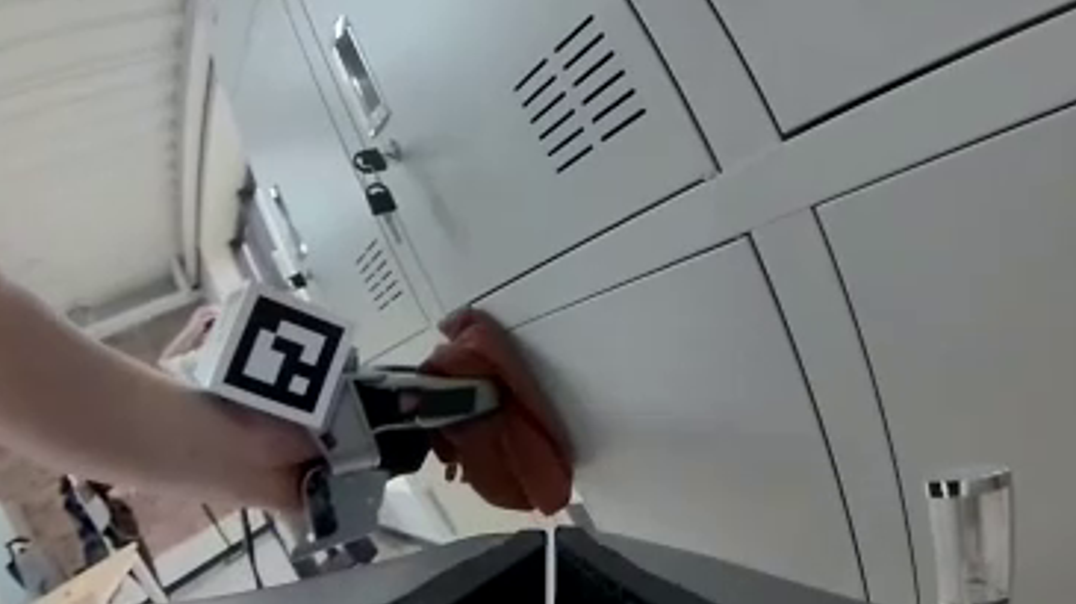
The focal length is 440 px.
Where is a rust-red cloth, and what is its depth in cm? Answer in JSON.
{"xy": [511, 455], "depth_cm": 31.1}
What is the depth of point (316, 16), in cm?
34.6
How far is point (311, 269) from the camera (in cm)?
54.1
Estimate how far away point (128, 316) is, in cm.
294.4
